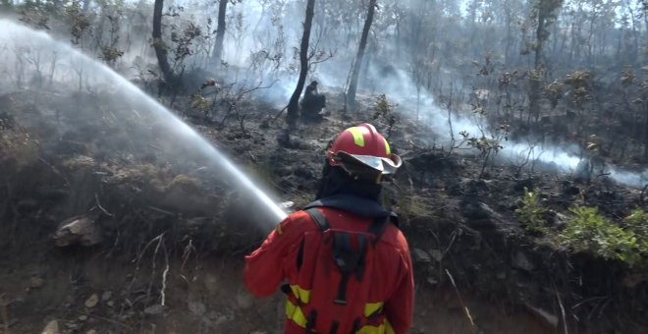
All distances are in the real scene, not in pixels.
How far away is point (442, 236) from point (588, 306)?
1524mm

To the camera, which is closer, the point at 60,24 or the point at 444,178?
the point at 444,178

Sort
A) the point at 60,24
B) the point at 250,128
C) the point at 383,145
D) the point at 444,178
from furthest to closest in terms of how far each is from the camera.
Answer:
1. the point at 60,24
2. the point at 250,128
3. the point at 444,178
4. the point at 383,145

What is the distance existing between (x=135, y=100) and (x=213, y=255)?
3.85 meters

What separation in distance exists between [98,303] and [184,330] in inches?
31.6

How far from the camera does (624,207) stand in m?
6.34

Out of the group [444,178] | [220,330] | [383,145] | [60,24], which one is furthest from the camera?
[60,24]

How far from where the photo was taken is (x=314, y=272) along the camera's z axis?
7.31 feet

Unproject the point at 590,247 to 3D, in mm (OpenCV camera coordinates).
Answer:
(2614, 785, 5117)

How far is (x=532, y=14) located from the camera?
1323 cm

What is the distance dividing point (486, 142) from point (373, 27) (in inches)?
771

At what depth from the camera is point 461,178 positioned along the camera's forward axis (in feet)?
22.4

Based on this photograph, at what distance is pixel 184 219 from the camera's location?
16.7ft

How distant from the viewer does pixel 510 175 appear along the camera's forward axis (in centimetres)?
722

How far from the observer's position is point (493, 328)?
497 centimetres

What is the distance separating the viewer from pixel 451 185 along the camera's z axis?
255 inches

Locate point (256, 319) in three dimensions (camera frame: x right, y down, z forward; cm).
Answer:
(-61, 137, 470)

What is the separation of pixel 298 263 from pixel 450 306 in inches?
124

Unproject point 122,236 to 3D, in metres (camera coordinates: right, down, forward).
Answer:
(-1.91, 0.65, 4.94)

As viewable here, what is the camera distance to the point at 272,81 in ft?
42.5

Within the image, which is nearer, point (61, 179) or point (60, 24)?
point (61, 179)

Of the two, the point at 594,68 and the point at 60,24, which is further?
the point at 594,68

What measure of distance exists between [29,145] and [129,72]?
17.8ft
